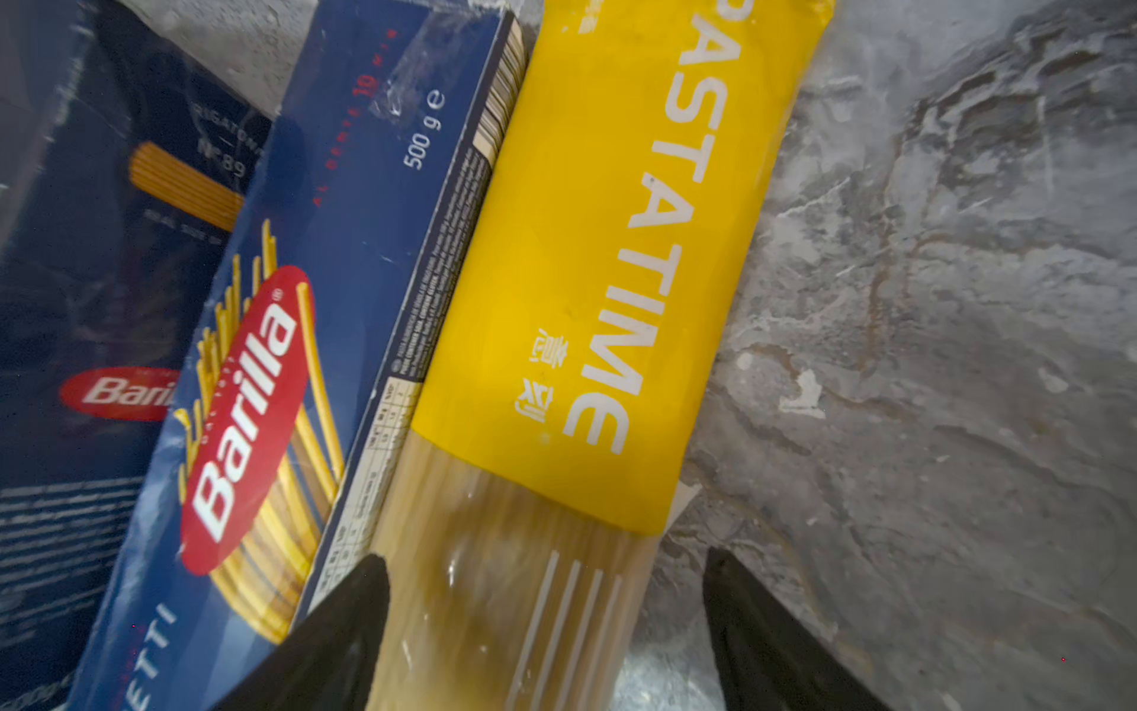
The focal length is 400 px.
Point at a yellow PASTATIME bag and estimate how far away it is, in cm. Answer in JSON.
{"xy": [582, 329], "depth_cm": 10.4}
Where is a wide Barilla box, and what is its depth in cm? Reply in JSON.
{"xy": [294, 398], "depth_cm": 10.8}
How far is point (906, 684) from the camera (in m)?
0.105
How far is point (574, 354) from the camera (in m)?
0.104
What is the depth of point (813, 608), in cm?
11.1
